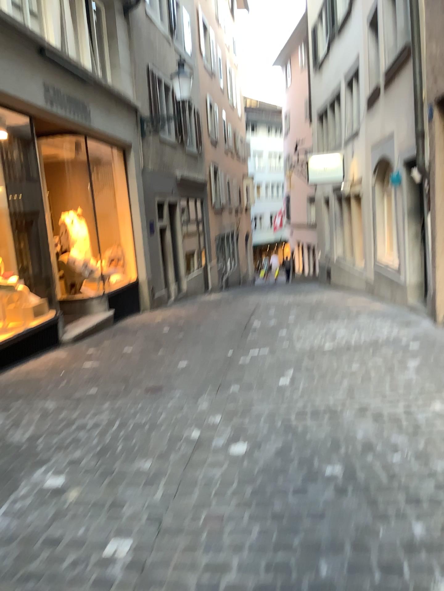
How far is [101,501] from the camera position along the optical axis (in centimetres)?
259

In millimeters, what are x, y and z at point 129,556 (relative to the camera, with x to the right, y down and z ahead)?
(-396, 1160, 2135)

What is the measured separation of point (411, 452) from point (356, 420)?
0.60 metres

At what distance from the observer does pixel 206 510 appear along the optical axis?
2469 mm

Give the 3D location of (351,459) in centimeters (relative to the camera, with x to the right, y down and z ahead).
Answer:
(77, 100, 289)

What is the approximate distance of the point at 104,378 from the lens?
188 inches

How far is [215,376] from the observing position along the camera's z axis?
4.81 m

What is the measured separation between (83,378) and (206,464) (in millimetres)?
2209

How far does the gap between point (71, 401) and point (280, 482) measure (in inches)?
86.0

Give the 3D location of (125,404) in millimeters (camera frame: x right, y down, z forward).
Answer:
(-800, 959, 4102)

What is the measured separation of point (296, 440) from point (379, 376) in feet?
5.21

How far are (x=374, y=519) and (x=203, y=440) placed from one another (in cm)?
136

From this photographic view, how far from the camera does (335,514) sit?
234cm

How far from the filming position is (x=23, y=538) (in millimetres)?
2279

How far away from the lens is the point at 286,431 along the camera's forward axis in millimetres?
3393

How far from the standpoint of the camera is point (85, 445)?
3.32m

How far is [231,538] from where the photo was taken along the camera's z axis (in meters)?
2.22
